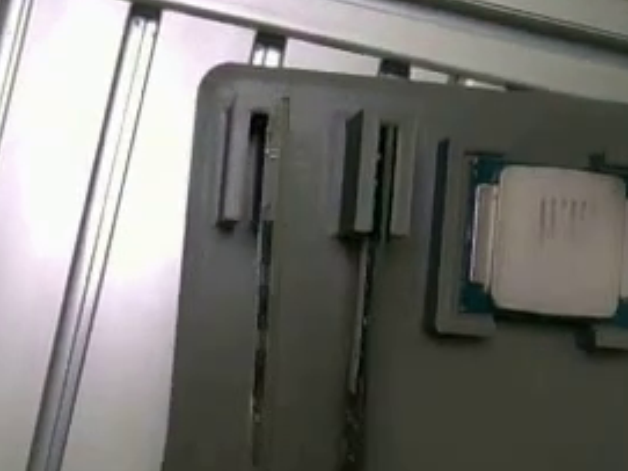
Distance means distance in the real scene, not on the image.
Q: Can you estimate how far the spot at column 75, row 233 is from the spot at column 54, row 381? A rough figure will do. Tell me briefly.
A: roughly 2 inches
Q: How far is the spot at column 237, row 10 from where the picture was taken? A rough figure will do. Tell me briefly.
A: The spot at column 237, row 10 sits about 11 inches away.
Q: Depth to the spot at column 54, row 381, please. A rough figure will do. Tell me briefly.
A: Roughly 10 inches from the viewpoint.
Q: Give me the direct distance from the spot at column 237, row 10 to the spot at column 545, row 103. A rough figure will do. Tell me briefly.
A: It comes to 4 inches.
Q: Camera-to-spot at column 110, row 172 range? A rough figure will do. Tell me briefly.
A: Approximately 11 inches.
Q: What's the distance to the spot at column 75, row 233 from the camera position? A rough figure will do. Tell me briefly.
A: That's 11 inches.
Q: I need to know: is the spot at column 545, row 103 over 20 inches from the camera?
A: no
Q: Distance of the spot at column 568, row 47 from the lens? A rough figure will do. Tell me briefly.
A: I'd say 12 inches.
